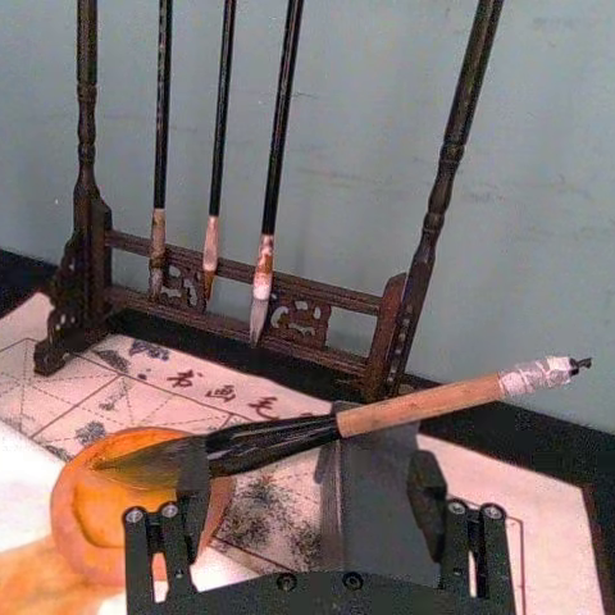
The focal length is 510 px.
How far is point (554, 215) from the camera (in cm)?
37.7
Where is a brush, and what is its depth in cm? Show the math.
Location: (247, 447)
Edge pixels: (112, 478), (578, 371)
Span in the image = sqrt((578 - 112)^2 + (478 - 371)^2) = 478 px
Physical span: about 24.6 cm
Distance = focal length * physical span / span in the image = 510 * 24.6 / 478 = 26.2 cm
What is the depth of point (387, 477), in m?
0.239
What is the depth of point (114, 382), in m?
0.389
